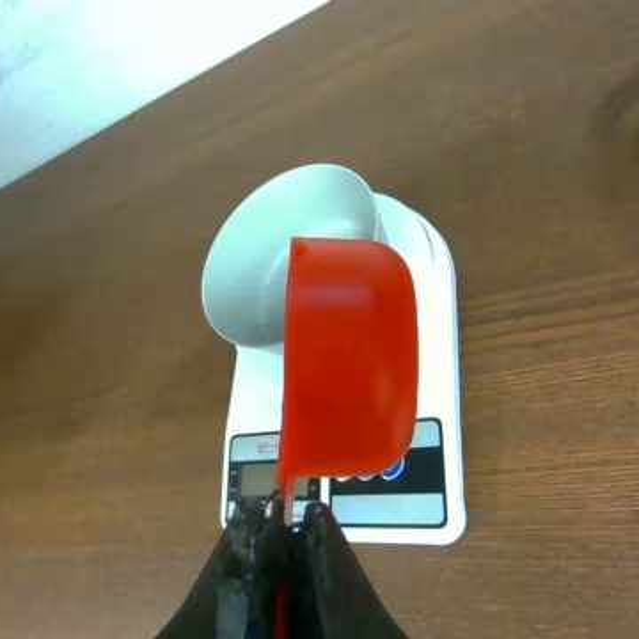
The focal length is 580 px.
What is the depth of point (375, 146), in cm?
45.6
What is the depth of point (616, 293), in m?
0.304
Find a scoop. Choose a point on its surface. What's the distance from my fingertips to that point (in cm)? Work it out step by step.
Where the fingertips would meet: at (291, 530), depth ~ 9.5 cm
Scoop: at (352, 299), depth ~ 9.6 cm
Forward = object depth - fingertip depth = 9.6 - 9.5 = 0.1 cm
Right of the fingertips ~ 1.0 cm
Down from the fingertips ~ -3.8 cm
Straight-line distance = sqrt(forward**2 + right**2 + down**2) = sqrt(0.1**2 + 1.0**2 + (-3.8)**2) = 3.9 cm
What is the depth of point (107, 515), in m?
0.442
